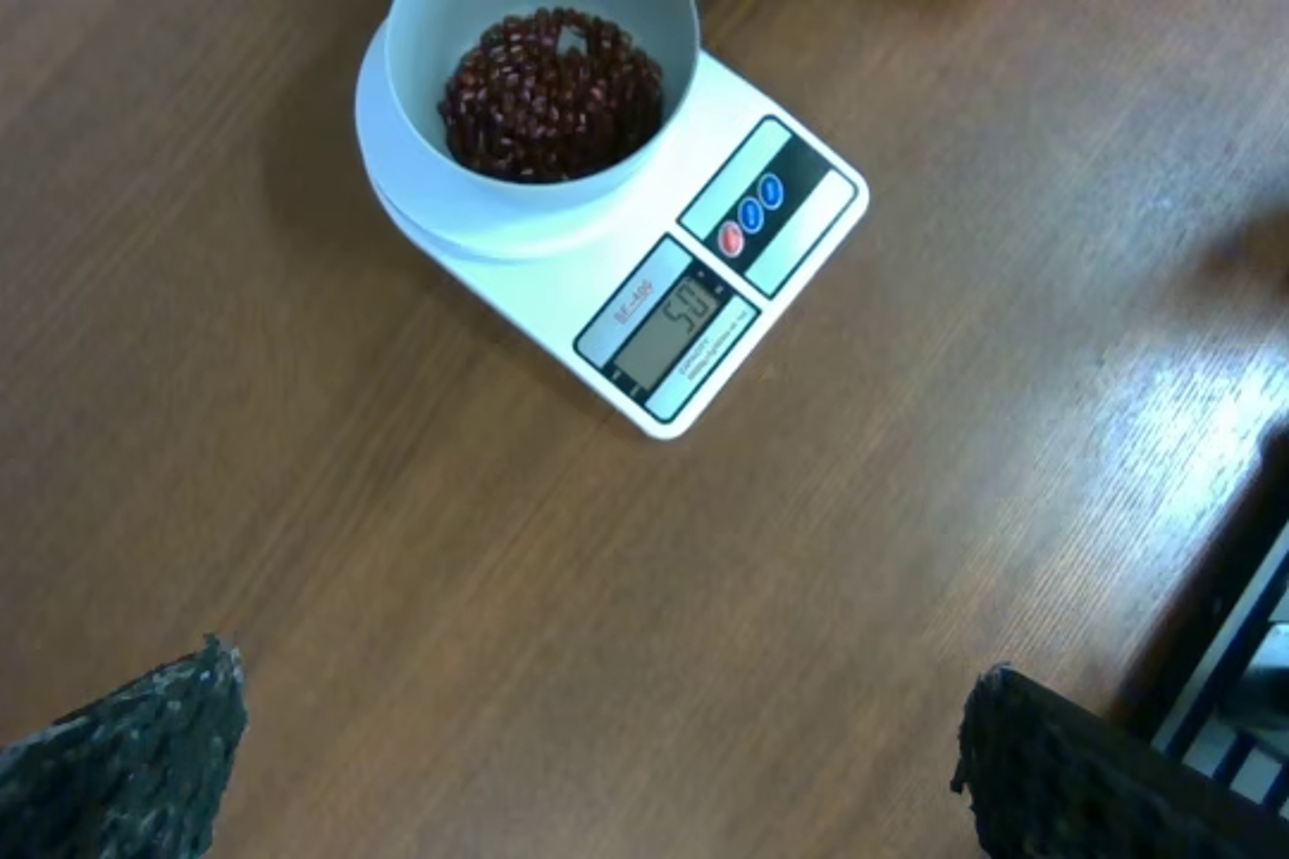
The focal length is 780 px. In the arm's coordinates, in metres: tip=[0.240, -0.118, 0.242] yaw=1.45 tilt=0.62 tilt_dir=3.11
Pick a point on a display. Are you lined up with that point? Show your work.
Display: pixel (686, 311)
Going straight down, the gripper lands at: (646, 600)
Offset right in the picture ≈ 0.017 m
Offset up in the picture ≈ 0.126 m
Picture right, in the arm's axes = (cos(yaw), sin(yaw)) = (cos(1.45), sin(1.45)) = (0.121, 0.993)
Picture up, in the arm's axes = (-sin(yaw), cos(yaw)) = (-0.993, 0.121)
Move = offset right × picture right + offset up × picture up = 0.017 × (0.121, 0.993) + 0.126 × (-0.993, 0.121) = (-0.123, 0.032) m
New position = tip + move = (0.240, -0.118) + (-0.123, 0.032) = (0.117, -0.086) m
Distance to move = √((-0.123)² + 0.032²) = 0.127 m
Lined up (within 0.02 m)? 0.127 ≥ 0.02, so no
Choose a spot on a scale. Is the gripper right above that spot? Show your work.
Scale: pixel (648, 277)
Going straight down, the gripper lands at: (646, 600)
Offset right in the picture ≈ 0.000 m
Offset up in the picture ≈ 0.140 m
Picture right, in the arm's axes = (cos(yaw), sin(yaw)) = (cos(1.45), sin(1.45)) = (0.121, 0.993)
Picture up, in the arm's axes = (-sin(yaw), cos(yaw)) = (-0.993, 0.121)
Move = offset right × picture right + offset up × picture up = 0.000 × (0.121, 0.993) + 0.140 × (-0.993, 0.121) = (-0.139, 0.017) m
New position = tip + move = (0.240, -0.118) + (-0.139, 0.017) = (0.101, -0.101) m
Distance to move = √((-0.139)² + 0.017²) = 0.140 m
Lined up (within 0.02 m)? 0.140 ≥ 0.02, so no
